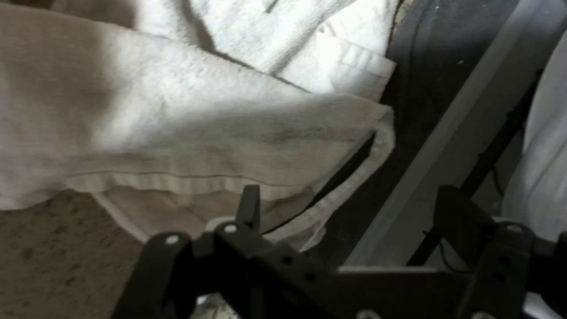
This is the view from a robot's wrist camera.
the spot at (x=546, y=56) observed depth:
26 cm.
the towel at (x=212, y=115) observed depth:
24 cm.
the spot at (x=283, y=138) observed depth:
25 cm.
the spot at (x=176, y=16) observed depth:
22 cm.
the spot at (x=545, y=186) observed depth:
18 cm.
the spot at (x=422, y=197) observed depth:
27 cm.
